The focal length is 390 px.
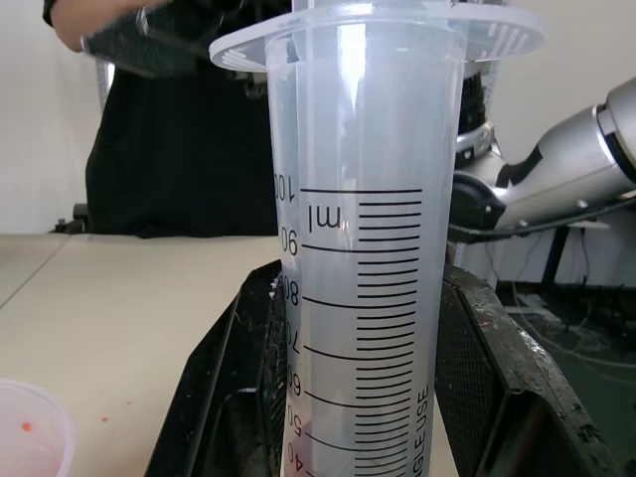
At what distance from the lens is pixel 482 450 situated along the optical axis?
6.3 cm

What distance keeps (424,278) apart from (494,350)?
18 mm

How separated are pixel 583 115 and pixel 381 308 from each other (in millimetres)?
280

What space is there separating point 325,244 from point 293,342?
0.96 inches

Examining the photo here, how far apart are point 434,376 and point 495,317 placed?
0.91 inches

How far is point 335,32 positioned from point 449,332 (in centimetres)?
5.9

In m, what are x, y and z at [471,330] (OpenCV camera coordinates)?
(0.026, 0.015, 0.067)

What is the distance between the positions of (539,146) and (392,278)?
0.277m

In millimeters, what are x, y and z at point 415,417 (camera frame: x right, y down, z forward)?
(21, 38, 84)

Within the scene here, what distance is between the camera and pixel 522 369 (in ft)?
0.198

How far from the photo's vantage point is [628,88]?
246 mm

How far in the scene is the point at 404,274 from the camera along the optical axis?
7.3 cm

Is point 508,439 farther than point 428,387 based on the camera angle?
No

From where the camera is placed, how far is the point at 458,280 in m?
0.081

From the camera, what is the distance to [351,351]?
7.6cm

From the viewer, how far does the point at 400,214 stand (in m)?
0.070

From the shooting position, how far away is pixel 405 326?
0.076 meters

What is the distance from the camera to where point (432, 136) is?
0.070 metres

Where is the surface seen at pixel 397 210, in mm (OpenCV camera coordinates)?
(14, -6, 70)
